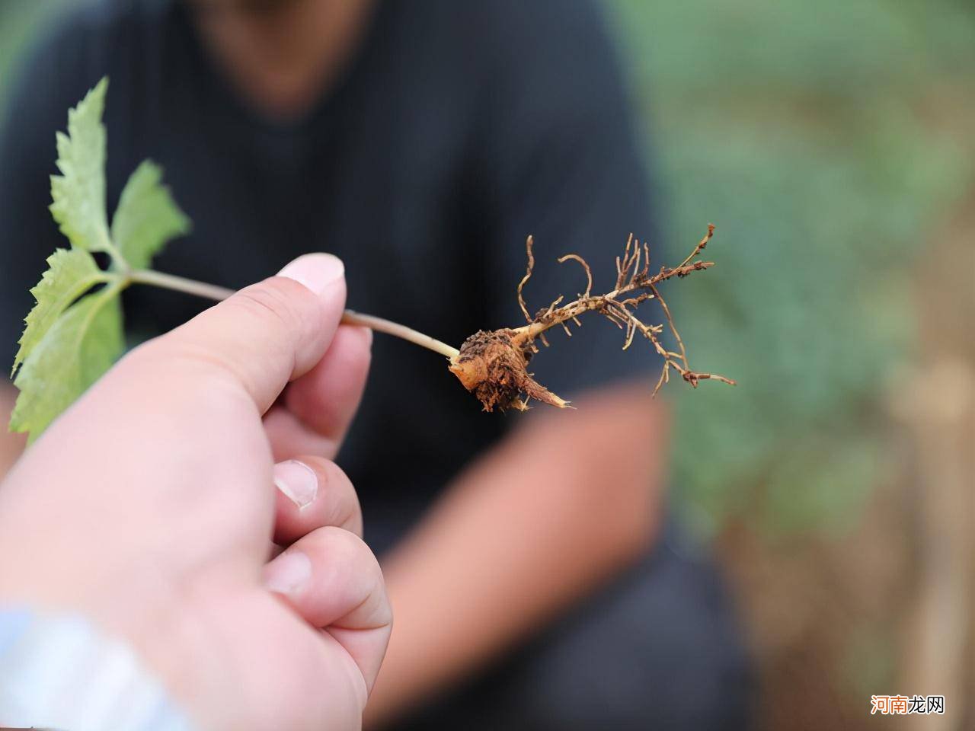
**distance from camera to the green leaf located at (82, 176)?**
269 mm

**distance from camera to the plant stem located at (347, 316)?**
285 mm

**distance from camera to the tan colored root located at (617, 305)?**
275 mm

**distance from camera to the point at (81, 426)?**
216 mm

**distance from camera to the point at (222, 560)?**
212 mm

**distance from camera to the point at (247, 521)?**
220 mm

